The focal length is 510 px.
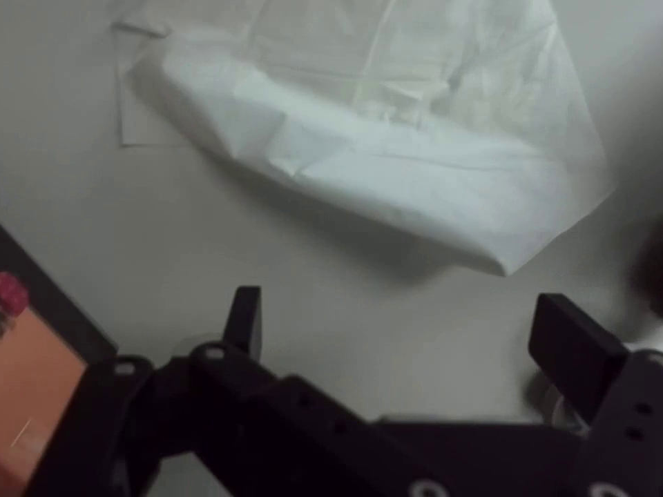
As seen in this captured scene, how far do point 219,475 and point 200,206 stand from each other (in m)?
0.209

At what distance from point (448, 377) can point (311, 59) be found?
23.6 cm

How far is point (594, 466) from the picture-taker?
3.00 inches

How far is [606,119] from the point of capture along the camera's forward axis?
1.020ft

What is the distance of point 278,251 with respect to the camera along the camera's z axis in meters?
0.315

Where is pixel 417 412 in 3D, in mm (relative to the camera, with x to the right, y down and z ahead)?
(63, 120, 375)

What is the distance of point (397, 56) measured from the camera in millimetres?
279

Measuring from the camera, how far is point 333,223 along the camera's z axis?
1.026 feet

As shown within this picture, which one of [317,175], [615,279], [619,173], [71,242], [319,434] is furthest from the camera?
[615,279]

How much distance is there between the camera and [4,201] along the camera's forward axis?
282 mm

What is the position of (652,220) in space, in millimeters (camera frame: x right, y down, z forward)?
(207, -18, 341)

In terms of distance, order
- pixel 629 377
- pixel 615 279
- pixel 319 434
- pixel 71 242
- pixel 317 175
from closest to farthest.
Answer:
pixel 319 434 → pixel 629 377 → pixel 317 175 → pixel 71 242 → pixel 615 279

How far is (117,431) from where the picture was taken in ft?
0.284

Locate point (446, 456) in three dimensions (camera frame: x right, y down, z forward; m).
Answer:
(0.019, 0.035, 0.087)

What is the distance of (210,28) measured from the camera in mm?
262

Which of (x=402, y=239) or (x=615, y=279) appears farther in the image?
(x=615, y=279)

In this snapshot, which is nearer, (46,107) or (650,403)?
(650,403)

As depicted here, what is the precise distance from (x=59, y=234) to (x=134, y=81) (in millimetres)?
102

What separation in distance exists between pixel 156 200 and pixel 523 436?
0.818ft

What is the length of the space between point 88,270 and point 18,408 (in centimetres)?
10.0

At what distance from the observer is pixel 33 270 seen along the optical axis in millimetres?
288

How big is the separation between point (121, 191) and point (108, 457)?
0.770 ft

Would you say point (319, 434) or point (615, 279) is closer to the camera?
point (319, 434)
